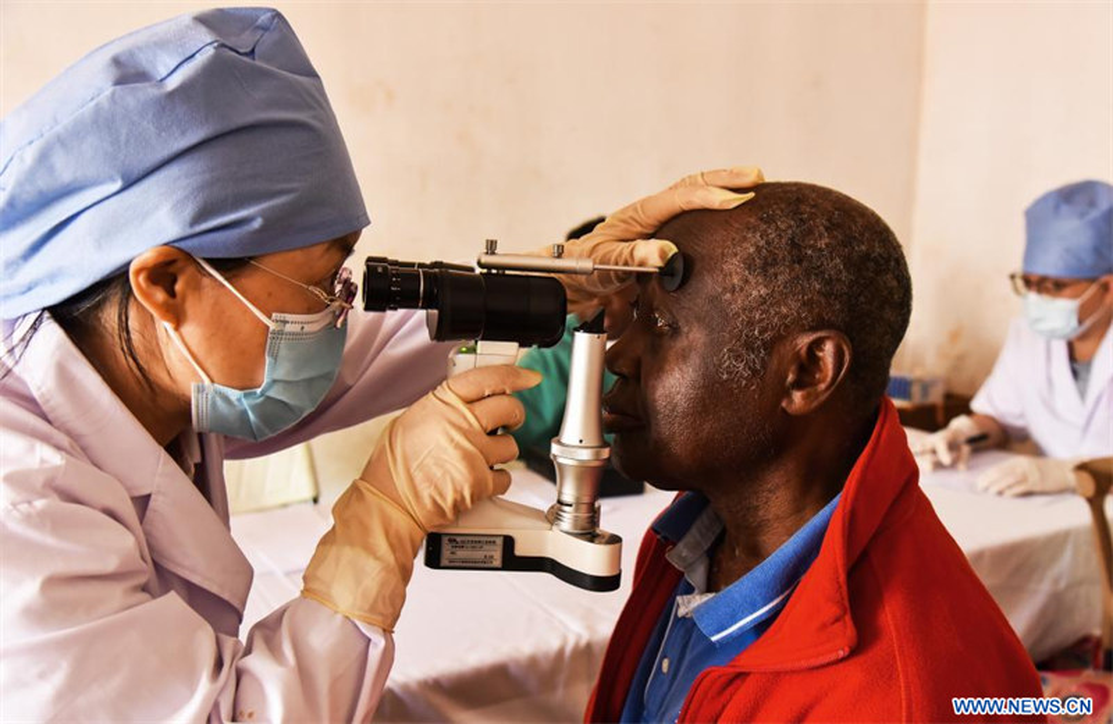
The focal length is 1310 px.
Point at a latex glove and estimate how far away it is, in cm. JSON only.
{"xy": [416, 490], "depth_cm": 78.1}
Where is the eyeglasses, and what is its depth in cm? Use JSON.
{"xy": [330, 300], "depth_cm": 83.4}
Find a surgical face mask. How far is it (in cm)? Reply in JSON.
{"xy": [281, 378], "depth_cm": 82.4}
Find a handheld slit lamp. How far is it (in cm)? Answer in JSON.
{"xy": [497, 340], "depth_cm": 79.3}
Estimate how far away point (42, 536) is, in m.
0.682
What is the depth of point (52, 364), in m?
0.750
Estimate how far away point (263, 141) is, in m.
0.769
